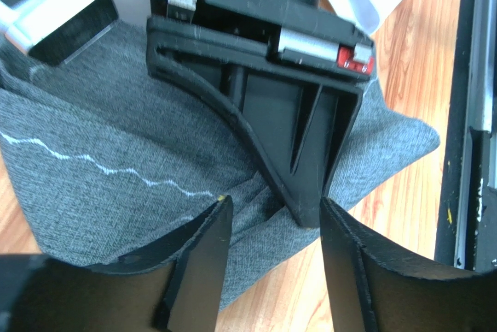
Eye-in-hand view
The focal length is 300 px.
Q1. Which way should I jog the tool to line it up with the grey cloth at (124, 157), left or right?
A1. left

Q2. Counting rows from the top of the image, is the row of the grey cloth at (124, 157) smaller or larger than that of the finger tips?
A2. smaller

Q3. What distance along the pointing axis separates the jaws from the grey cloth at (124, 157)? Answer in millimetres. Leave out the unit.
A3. 39

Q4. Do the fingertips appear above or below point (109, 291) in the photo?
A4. above

